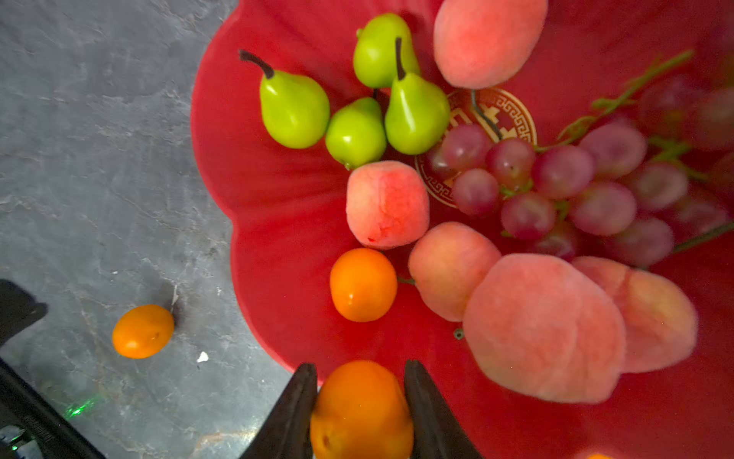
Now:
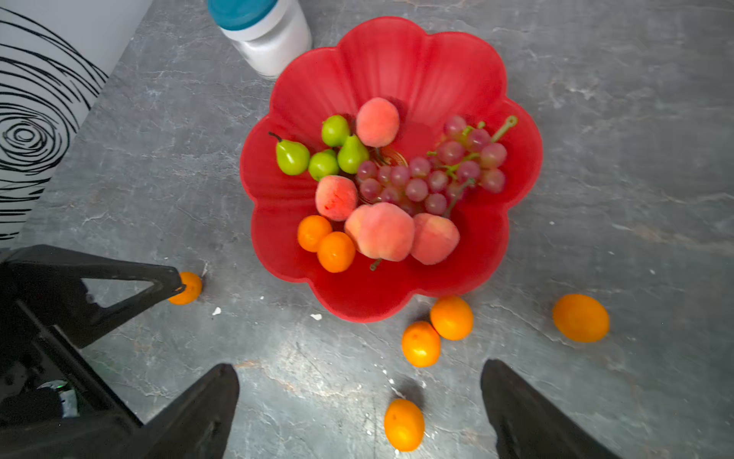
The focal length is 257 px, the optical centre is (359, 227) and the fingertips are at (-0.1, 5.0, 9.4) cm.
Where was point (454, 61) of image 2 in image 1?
out of view
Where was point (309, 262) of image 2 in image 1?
[352, 339]
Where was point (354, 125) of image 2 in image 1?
[430, 40]
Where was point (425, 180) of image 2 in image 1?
[629, 187]
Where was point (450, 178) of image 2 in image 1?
[692, 182]
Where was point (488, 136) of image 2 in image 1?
out of view
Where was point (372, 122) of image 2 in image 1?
[488, 31]
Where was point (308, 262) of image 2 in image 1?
[350, 338]
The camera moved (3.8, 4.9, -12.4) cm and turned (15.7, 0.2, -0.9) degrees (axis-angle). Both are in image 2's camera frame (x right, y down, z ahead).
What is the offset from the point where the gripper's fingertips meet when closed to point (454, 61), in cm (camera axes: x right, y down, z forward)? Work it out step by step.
In image 1: out of view, so can't triangulate
Depth ≈ 22.9 cm
Right of the camera ≈ 8.6 cm
Down from the camera ≈ -13.9 cm
From the fingertips = (right, down, depth) − fingertips = (8.6, -13.9, 22.9) − (-0.1, 5.0, 9.4) = (8.7, -18.9, 13.5) cm
If I closed now, would that point be between the fingertips? no
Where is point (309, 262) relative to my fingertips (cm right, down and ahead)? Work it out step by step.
In image 1: (352, 339)
Lens distortion: small
Without the rotation = (352, 339) rotated by (-15.7, -0.2, 0.9) degrees = (347, 437)
Disparity in y = 437 − 262 = 175 px
Pixels from centre = 437 − 227 = 210 px
Depth = (focal length × move down − pixels from centre × move ahead) ÷ disparity = (257 × 4.9 − 210 × (-12.4)) ÷ 175 = (1259.3 − (-2604)) ÷ 175 = 3863.3 ÷ 175 = 22.1 cm
Right of the camera ≈ -4.3 cm
Down from the camera ≈ 2.8 cm
From the fingertips = (right, down, depth) − fingertips = (-4.3, 2.8, 22.1) − (-0.1, 5.0, 9.4) = (-4.2, -2.2, 12.7) cm
If I closed now, would that point be between the fingertips? no
